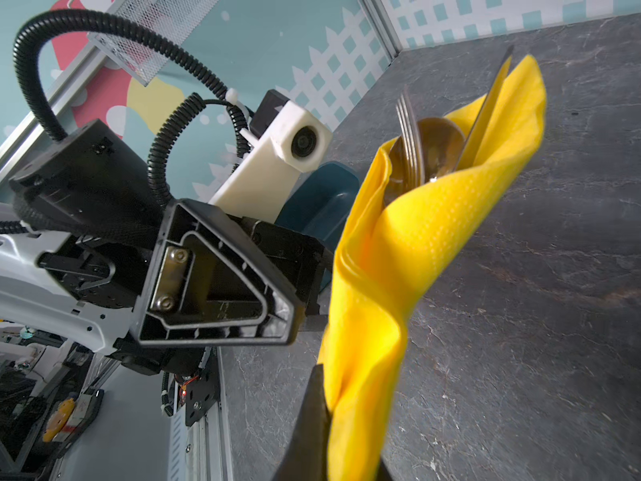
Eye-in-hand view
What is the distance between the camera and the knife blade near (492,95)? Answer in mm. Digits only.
93
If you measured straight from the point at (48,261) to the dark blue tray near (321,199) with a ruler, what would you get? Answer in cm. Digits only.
35.3
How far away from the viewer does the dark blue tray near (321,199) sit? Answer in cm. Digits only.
49.2
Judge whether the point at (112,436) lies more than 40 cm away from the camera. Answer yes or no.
Yes.
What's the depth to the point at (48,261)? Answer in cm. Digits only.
23.8
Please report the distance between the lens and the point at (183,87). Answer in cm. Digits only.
58.9
